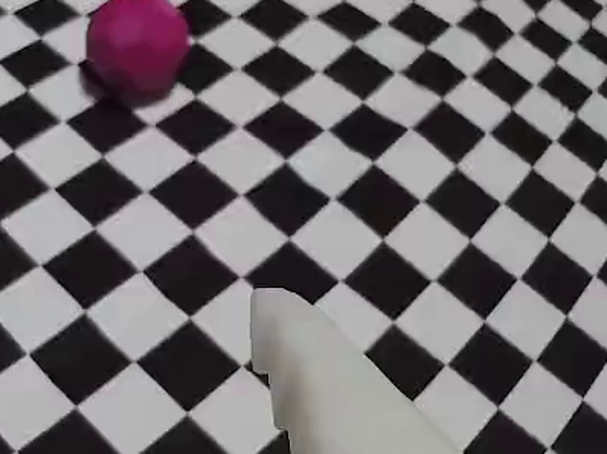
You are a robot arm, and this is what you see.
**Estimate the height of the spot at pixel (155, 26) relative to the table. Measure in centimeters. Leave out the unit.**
2.8

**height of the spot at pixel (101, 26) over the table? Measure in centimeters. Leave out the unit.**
2.6

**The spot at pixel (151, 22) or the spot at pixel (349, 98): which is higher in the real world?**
spot at pixel (151, 22)

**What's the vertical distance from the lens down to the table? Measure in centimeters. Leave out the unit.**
19.6

